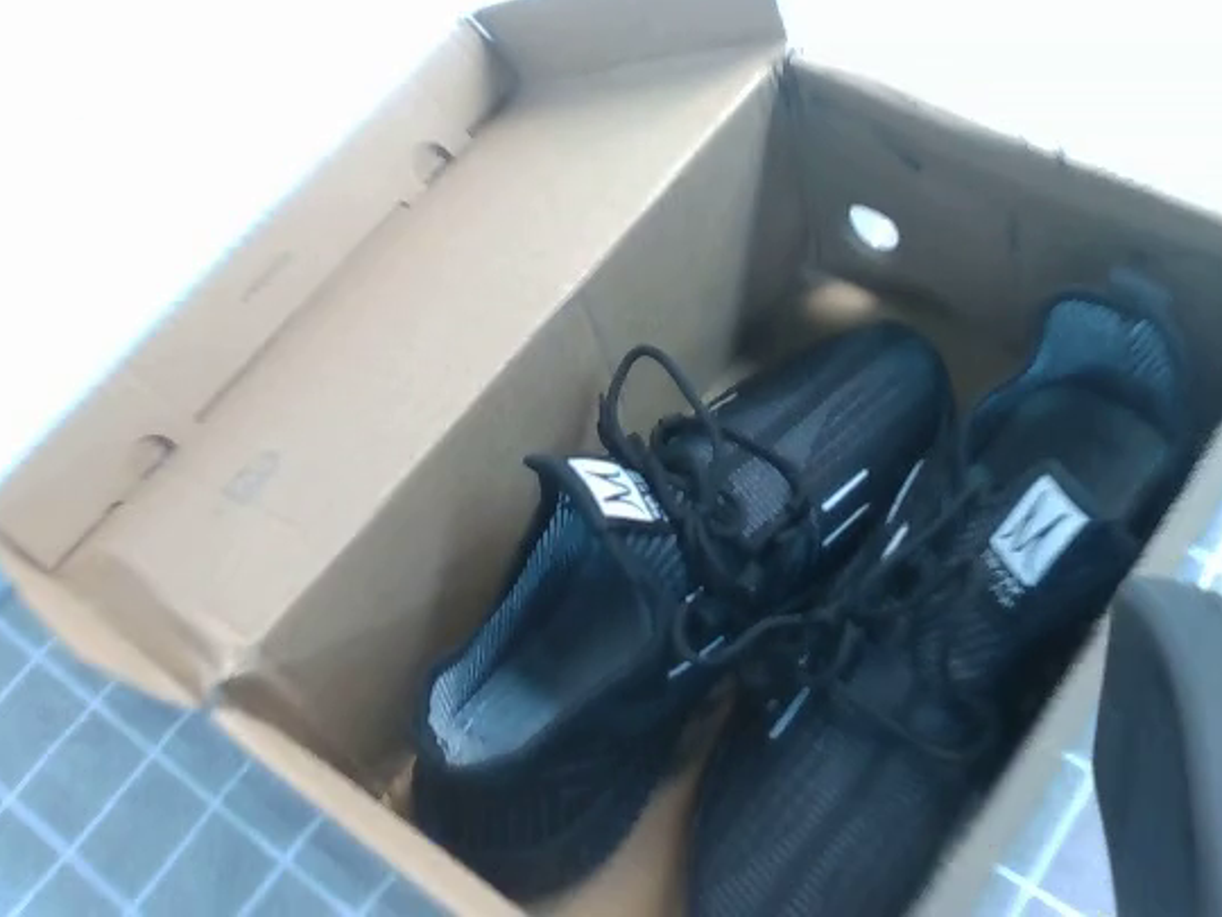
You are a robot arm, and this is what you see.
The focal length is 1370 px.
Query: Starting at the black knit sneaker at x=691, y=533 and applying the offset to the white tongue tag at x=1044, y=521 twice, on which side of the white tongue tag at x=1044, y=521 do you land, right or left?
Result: Right
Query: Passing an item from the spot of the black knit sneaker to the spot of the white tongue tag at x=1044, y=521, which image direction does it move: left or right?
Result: Right
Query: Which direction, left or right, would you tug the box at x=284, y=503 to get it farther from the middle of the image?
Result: Left
